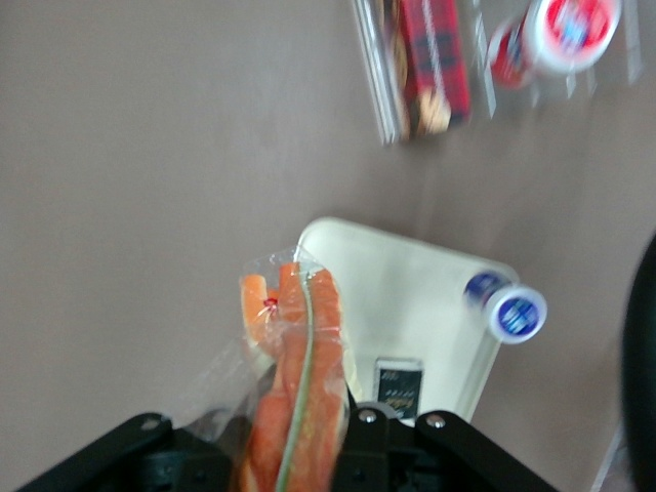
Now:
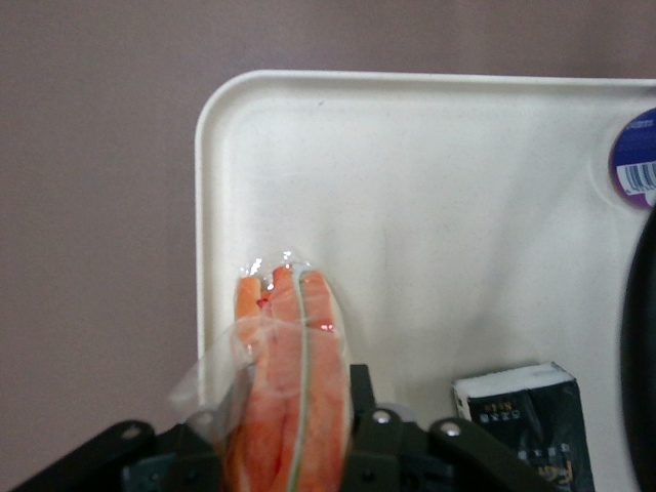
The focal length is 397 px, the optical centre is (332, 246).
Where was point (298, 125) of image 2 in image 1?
[342, 242]
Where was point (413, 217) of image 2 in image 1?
[378, 290]
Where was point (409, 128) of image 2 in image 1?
[387, 254]
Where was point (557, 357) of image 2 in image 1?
[422, 360]
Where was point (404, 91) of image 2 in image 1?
[389, 239]
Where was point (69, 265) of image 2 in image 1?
[227, 273]
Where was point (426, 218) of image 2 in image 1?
[384, 292]
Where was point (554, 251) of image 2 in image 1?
[432, 318]
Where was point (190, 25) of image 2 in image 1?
[308, 188]
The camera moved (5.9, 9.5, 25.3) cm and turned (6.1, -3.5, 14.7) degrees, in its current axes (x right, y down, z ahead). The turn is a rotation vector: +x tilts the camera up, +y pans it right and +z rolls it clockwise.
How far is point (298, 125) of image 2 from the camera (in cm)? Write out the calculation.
In image 1: (342, 242)
Lens distortion: small
Without the rotation = (342, 242) rotated by (-6.1, 3.5, -14.7) degrees = (370, 278)
Disparity in y = 278 - 125 = 153 px
Pixels from centre = 278 - 246 = 32 px
Depth = (focal length * move down - pixels from centre * move ahead) / disparity = (397 * 9.5 - 32 * 25.3) / 153 = (3771.5 - 809.6) / 153 = 2961.9 / 153 = 19.4 cm
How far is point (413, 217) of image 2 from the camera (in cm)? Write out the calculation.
In image 1: (378, 290)
Lens distortion: small
Without the rotation = (378, 290) rotated by (-6.1, 3.5, -14.7) degrees = (419, 317)
Disparity in y = 317 - 217 = 100 px
Pixels from centre = 317 - 246 = 71 px
Depth = (focal length * move down - pixels from centre * move ahead) / disparity = (397 * 9.5 - 71 * 25.3) / 100 = (3771.5 - 1796.3) / 100 = 1975.2 / 100 = 19.8 cm
